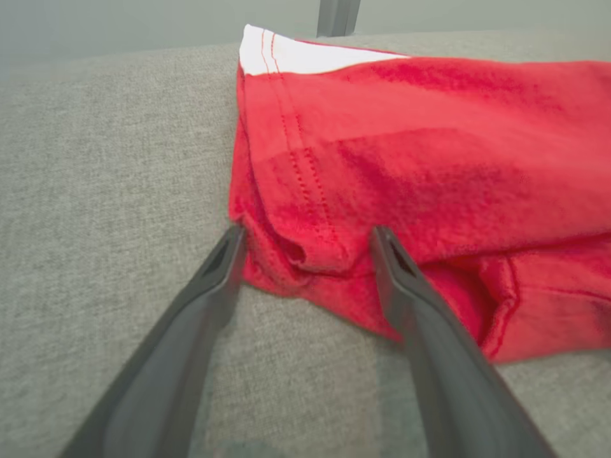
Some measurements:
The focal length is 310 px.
Question: camera to pixel column 11, row 104 distance pls
(A) 16.4 cm
(B) 75.4 cm
(C) 35.2 cm
Answer: A

Question: camera to pixel column 74, row 384 distance pls
(A) 14.6 cm
(B) 8.6 cm
Answer: B

Question: camera to pixel column 403, row 238 distance pls
(A) 6.7 cm
(B) 10.6 cm
(C) 16.8 cm
(D) 4.2 cm
Answer: B

Question: camera to pixel column 119, row 67 distance pls
(A) 19.7 cm
(B) 10.4 cm
Answer: A

Question: camera to pixel column 450, row 327 distance pls
(A) 29.8 cm
(B) 7.1 cm
(C) 14.6 cm
(D) 3.5 cm
Answer: B

Question: camera to pixel column 491, row 425 distance pls
(A) 5.6 cm
(B) 1.8 cm
(C) 3.2 cm
(D) 9.9 cm
Answer: A

Question: From the camera, how far is pixel column 460, row 76?
(A) 6.7 cm
(B) 29.6 cm
(C) 14.0 cm
Answer: C

